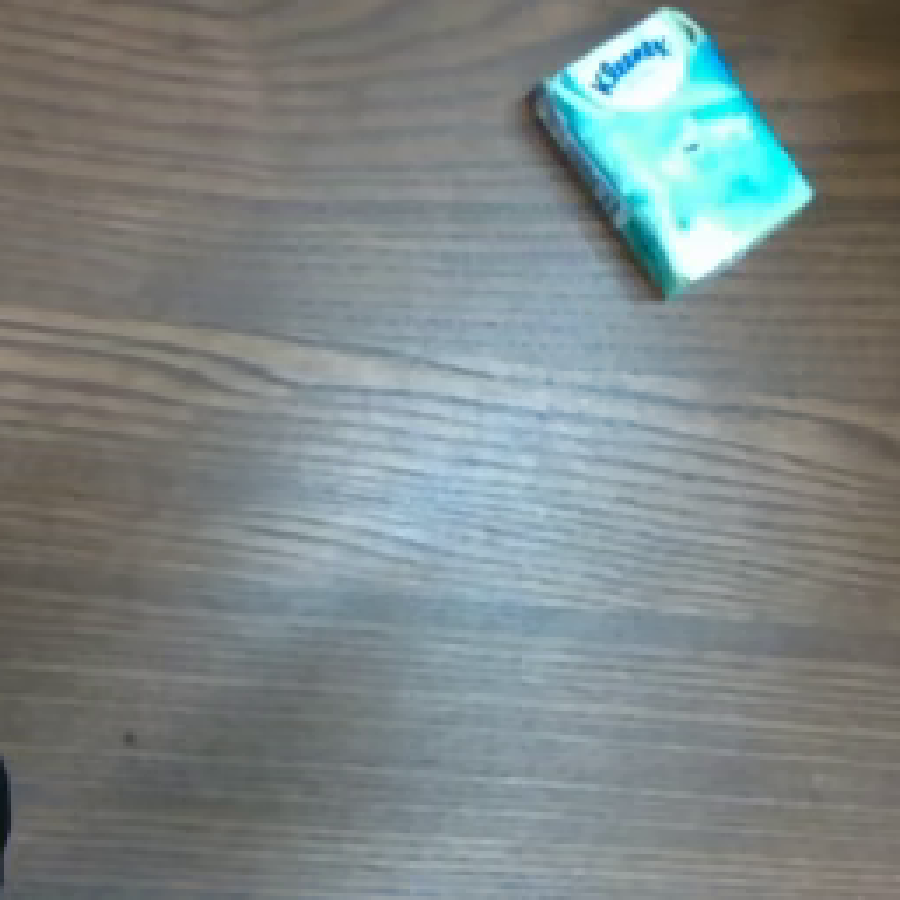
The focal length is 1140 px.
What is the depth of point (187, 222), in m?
0.331
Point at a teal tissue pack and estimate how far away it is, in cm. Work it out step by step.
Pixel: (649, 117)
Endpoints: (603, 46), (743, 252)
Size in the image = √((743 − 603)² + (252 − 46)²) = 249 px
Real size ≈ 7.4 cm
Depth = focal length × real size ÷ size in the image = 1140 × 7.4 ÷ 249 = 33.9 cm
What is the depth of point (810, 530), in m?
0.362
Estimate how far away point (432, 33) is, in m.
0.355
